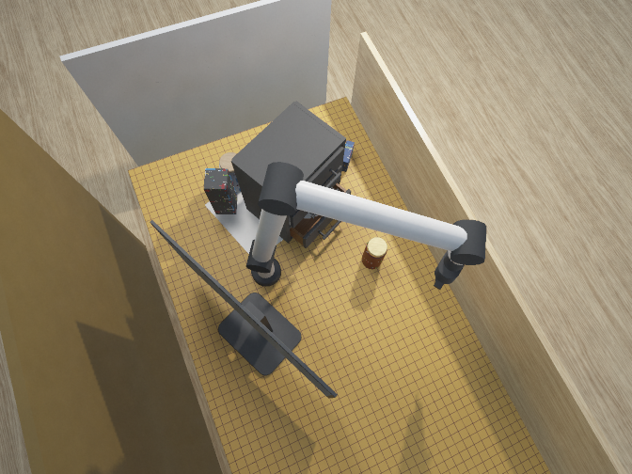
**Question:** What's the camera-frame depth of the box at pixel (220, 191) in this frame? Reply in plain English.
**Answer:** Looks like 1.36 m.

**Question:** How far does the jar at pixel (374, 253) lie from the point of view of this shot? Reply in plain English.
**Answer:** Roughly 1.34 m from the viewpoint.

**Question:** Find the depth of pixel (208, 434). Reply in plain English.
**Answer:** Estimated at 1.87 m.

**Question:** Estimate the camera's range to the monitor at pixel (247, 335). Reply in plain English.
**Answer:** It's roughly 1.39 m from the lens.

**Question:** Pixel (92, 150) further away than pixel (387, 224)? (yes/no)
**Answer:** Yes.

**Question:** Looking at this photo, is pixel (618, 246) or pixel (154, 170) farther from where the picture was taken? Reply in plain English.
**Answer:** My answer is pixel (618, 246).

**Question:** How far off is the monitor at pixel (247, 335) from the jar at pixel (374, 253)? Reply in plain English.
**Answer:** 0.46 m

